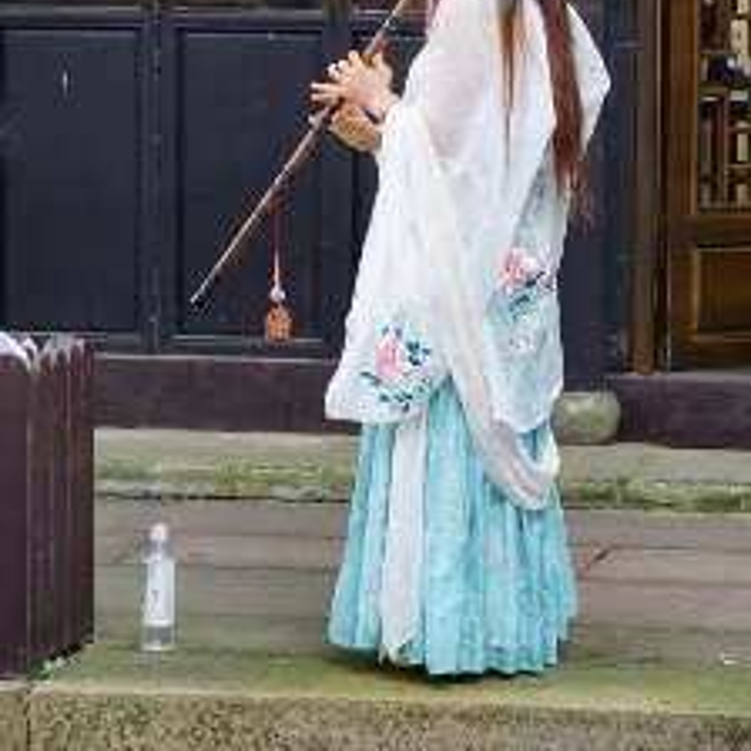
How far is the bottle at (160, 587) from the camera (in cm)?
820.4
